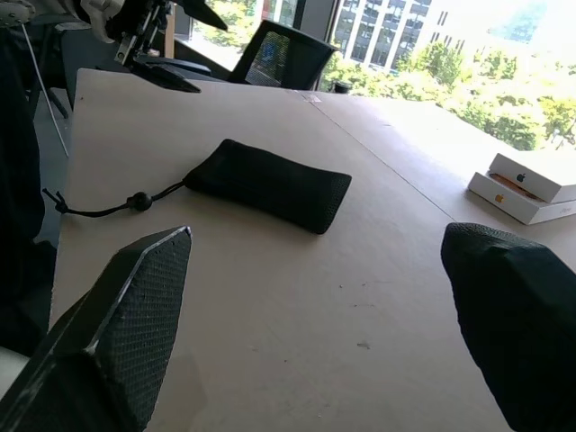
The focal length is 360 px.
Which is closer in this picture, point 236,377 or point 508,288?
point 508,288

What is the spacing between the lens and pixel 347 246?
322mm

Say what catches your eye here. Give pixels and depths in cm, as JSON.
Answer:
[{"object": "stacked white boxes", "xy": [531, 184], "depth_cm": 45.2}]

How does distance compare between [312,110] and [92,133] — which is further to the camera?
[312,110]

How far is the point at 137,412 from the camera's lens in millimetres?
66

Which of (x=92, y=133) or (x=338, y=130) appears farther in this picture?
(x=338, y=130)

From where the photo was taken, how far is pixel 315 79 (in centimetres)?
104.8

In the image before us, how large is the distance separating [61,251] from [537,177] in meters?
0.520

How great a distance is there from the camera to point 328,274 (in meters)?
0.284

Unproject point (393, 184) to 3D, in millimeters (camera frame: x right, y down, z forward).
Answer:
(144, -39, 463)

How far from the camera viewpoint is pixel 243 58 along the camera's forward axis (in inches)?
50.00

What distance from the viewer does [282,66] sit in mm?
1138

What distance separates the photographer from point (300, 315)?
24.0cm

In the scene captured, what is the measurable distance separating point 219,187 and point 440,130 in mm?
579

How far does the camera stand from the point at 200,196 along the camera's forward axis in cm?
34.1

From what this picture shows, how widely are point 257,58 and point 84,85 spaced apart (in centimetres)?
82.6

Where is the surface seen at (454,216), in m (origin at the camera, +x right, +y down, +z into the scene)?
(0.202, 0.002, 0.418)

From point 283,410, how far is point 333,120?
0.553 metres
